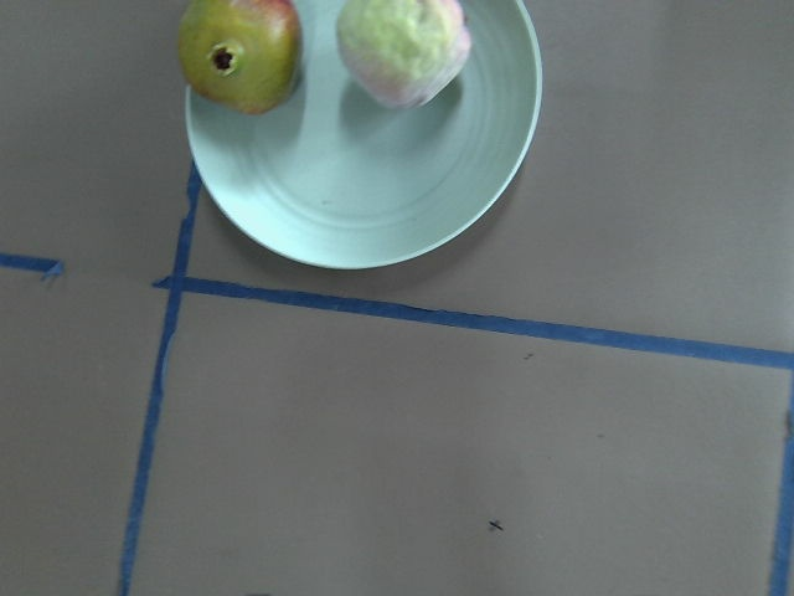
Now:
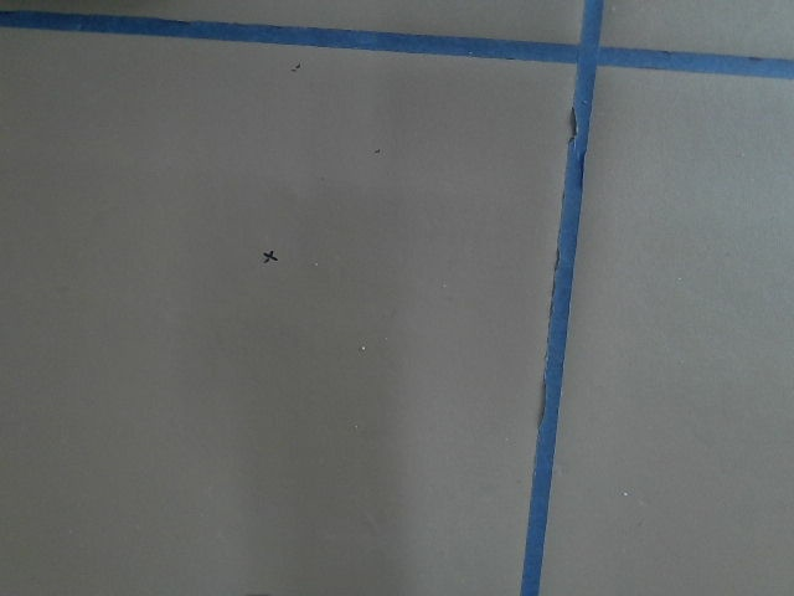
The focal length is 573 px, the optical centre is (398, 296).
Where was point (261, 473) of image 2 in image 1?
out of view
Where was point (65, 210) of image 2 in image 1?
[309, 466]
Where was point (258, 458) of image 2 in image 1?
out of view
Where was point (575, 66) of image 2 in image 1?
[789, 372]
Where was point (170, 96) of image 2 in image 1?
[413, 372]
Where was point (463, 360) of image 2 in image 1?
out of view
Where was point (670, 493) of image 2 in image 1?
out of view
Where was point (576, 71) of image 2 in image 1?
[790, 376]
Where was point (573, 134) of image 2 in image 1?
[789, 434]
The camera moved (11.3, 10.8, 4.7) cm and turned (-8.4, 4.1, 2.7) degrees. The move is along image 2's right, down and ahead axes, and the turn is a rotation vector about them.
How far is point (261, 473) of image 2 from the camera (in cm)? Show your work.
In image 1: out of view, so can't triangulate
Depth ≈ 33.6 cm
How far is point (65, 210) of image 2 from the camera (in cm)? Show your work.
In image 1: (309, 466)
Lens distortion: small
Without the rotation = (309, 466) rotated by (8.4, -4.1, -2.7) degrees = (276, 384)
Disparity in x = 276 − 65 = 211 px
Pixels from centre = 276 − 398 = -122 px
Depth = (focal length × move right − pixels from centre × move ahead) ÷ disparity = (573 × 11.3 − (-122) × 4.7) ÷ 211 = (6474.9 − (-573.4)) ÷ 211 = 7048.3 ÷ 211 = 33.4 cm
